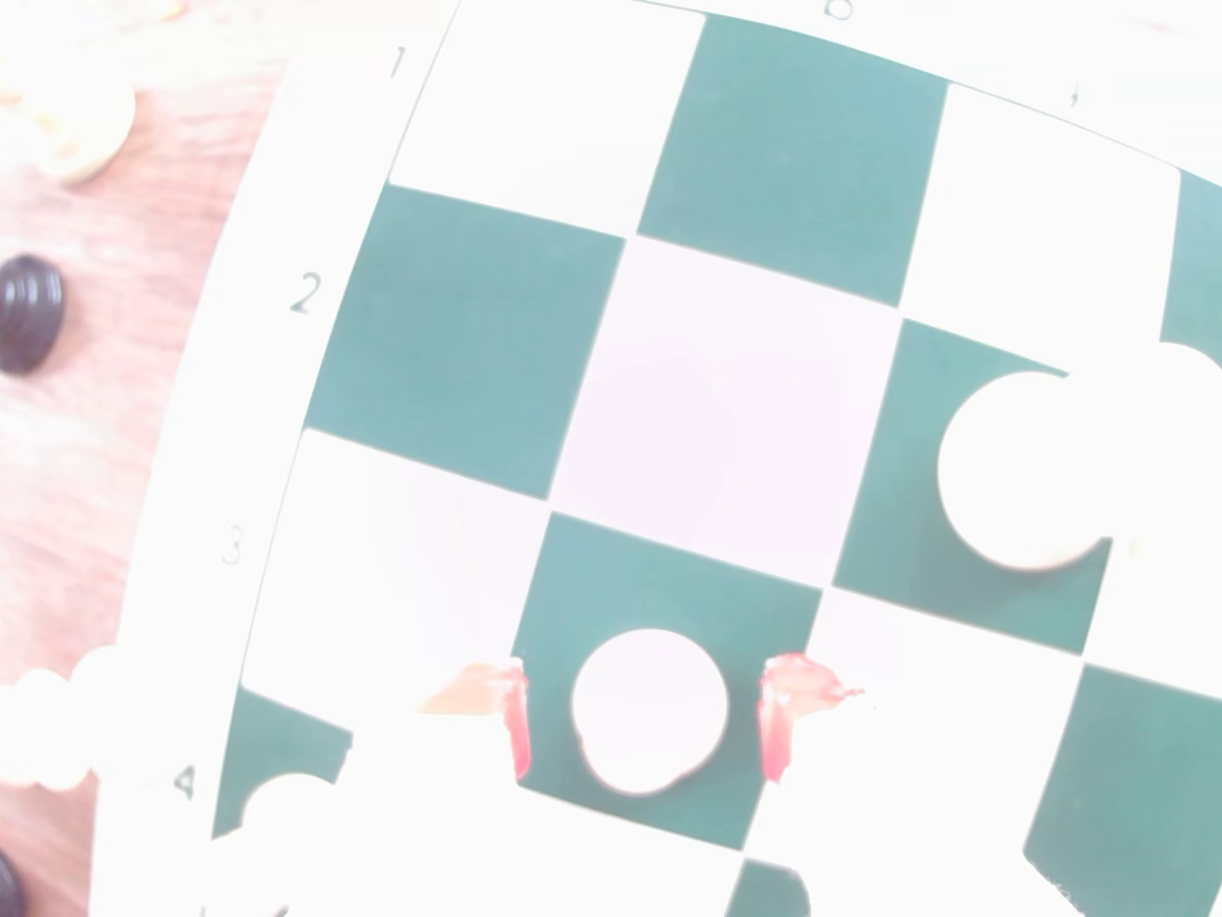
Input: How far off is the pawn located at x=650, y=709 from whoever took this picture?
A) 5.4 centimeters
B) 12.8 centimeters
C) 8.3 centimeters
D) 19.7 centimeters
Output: B
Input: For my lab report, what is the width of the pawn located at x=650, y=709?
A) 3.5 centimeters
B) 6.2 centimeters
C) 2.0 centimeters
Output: C
